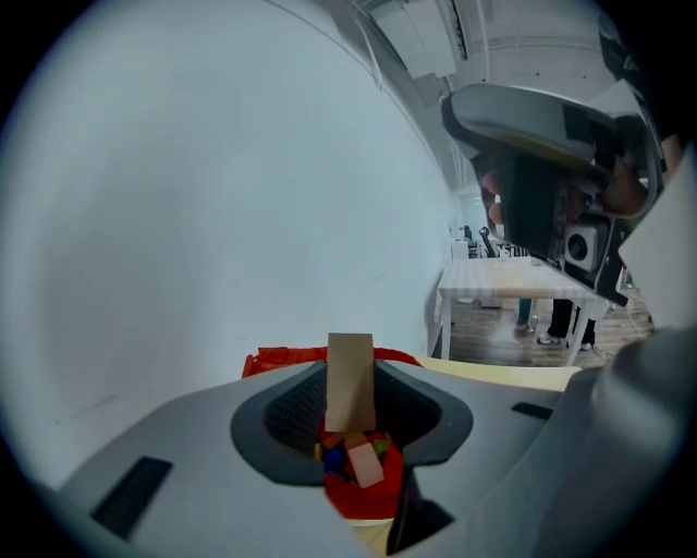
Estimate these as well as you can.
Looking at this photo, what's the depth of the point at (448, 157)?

276.6 cm

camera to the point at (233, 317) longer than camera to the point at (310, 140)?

no

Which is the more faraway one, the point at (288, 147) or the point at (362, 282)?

the point at (362, 282)

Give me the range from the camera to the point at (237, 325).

22.6 cm

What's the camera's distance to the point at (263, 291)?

26.1 cm

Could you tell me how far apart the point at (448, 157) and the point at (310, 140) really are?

412.9 cm

